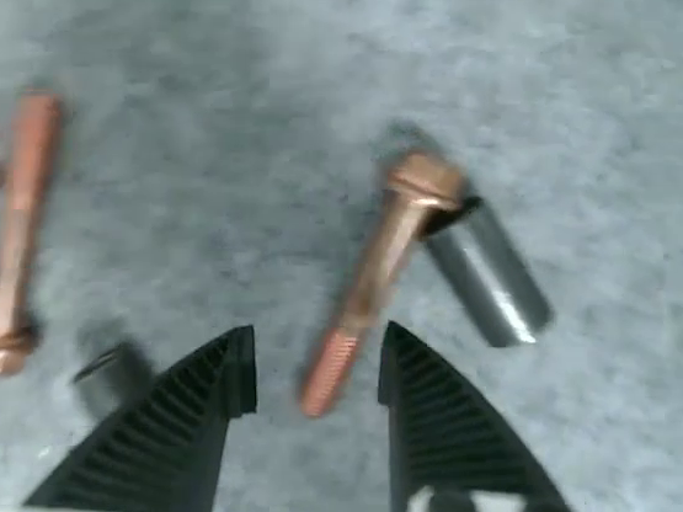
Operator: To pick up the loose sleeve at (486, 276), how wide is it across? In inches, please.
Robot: Approx. 0.7 inches
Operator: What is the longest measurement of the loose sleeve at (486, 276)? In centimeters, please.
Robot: Approx. 3.5 centimeters
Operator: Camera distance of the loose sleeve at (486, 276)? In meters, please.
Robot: Approx. 0.129 meters
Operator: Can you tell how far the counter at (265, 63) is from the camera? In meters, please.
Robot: Approx. 0.139 meters
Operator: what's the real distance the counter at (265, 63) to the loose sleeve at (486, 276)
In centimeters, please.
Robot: Approx. 7.5 centimeters
